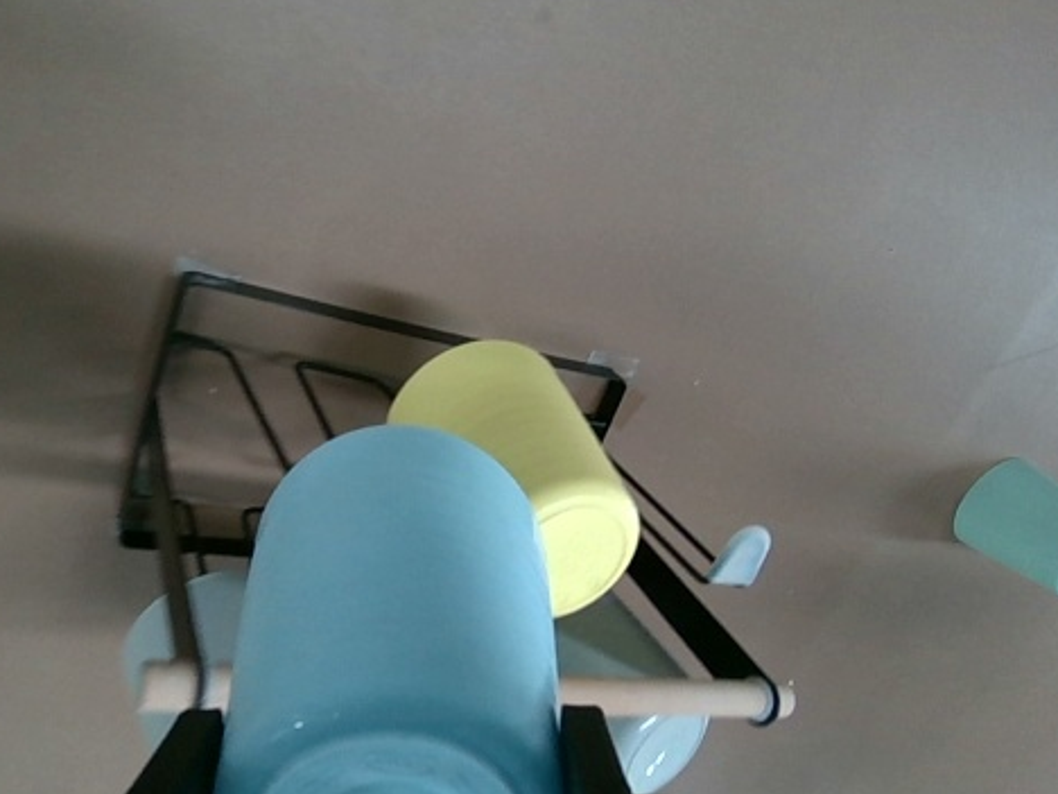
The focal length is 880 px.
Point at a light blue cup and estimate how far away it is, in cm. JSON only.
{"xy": [387, 790], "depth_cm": 13.0}
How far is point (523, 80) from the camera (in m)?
0.378
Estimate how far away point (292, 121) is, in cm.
35.2
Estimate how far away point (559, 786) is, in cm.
13.9
